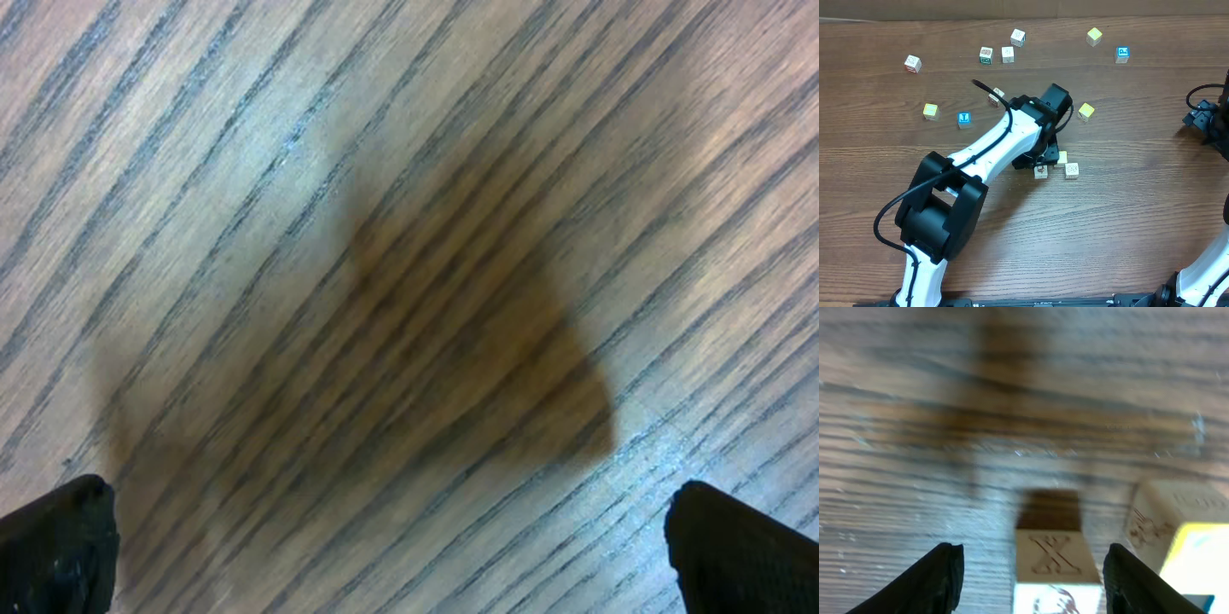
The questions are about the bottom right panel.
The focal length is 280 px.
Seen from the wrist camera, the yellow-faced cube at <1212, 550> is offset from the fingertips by 6.4 cm right.
